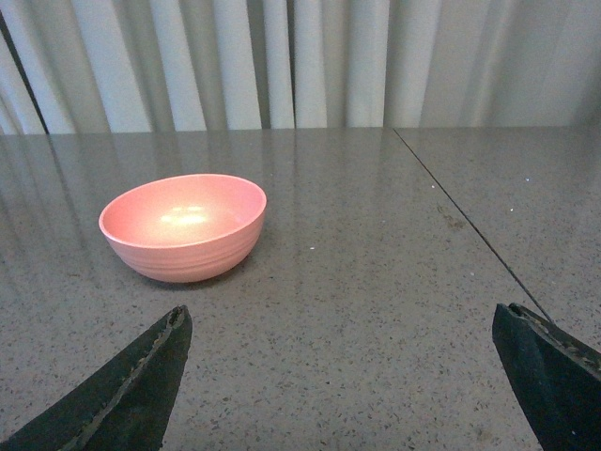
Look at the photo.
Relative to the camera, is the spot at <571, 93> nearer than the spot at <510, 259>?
No
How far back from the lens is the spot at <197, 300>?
About 28.9 centimeters
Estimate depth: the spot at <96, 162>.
About 57.1 centimeters
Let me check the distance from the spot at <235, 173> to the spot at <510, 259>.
About 35.4 centimeters
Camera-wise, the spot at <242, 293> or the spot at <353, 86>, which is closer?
The spot at <242, 293>
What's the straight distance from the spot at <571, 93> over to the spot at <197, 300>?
About 79.1 centimeters
